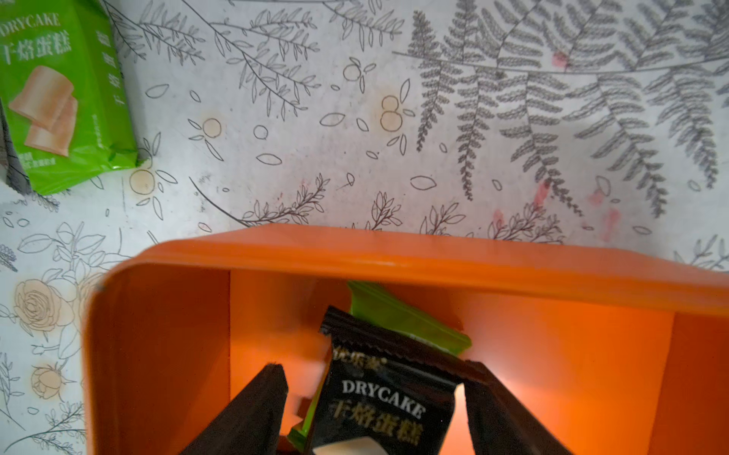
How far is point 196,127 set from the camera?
0.375 feet

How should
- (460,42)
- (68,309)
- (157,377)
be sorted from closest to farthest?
(157,377) < (460,42) < (68,309)

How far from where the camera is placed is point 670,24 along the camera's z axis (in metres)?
0.09

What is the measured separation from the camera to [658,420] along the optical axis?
10.5 centimetres

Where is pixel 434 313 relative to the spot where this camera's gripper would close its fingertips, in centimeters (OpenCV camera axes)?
(2.8, -1.6, 1.5)

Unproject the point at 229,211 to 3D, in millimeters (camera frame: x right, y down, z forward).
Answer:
(-64, -7, 117)

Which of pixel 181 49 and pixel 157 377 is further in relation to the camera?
pixel 181 49

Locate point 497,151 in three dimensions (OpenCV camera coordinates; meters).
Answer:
(0.052, -0.029, 0.103)

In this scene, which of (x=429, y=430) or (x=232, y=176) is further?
(x=232, y=176)

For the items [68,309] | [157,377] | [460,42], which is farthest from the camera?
[68,309]

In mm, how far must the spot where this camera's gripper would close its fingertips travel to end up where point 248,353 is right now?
62

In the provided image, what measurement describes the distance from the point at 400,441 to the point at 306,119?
118 mm

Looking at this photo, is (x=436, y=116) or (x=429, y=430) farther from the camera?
(x=436, y=116)

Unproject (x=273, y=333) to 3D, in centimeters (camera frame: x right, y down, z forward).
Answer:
(-4.4, 4.6, 11.9)

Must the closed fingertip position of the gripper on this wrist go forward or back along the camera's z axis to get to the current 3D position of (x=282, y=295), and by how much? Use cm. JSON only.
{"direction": "forward", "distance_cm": 2.1}

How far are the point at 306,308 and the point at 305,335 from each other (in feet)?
0.04

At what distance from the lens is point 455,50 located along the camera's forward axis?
0.10 metres

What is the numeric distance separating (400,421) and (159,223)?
13.0cm

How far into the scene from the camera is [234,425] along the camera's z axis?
6.5 centimetres

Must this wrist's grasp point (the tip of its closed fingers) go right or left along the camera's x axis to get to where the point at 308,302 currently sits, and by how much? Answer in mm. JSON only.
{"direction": "left", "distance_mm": 27}

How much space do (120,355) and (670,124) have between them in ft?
0.63

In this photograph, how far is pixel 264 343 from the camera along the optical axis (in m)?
0.12

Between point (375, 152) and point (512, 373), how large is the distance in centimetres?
10.6

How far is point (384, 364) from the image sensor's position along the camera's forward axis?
81mm

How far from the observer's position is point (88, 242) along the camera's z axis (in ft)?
0.41

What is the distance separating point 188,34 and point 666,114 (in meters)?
0.19

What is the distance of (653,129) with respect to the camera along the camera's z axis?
97 mm
